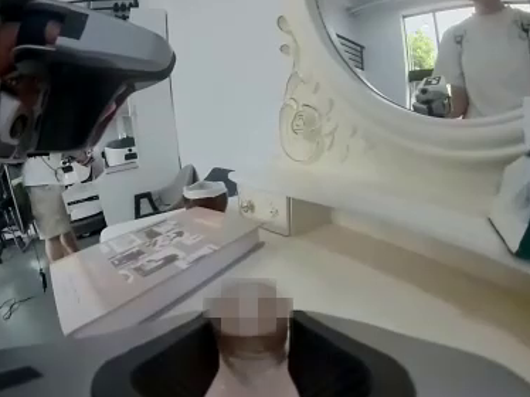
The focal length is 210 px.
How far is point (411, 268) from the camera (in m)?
0.239
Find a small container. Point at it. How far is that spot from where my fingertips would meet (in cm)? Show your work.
Where the fingertips would meet: pixel (245, 302), depth ≈ 10.7 cm
Small container: pixel (206, 194), depth ≈ 43.1 cm
Ahead = object depth − fingertip depth = 43.1 − 10.7 = 32.4 cm
Right of the fingertips ≈ -10.1 cm
Down from the fingertips ≈ -6.6 cm
Total distance = √(ahead² + right² + down²) = √(32.4² + (-10.1)² + (-6.6)²) = 34.6 cm
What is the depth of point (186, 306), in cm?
20.9
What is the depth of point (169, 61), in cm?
12.3
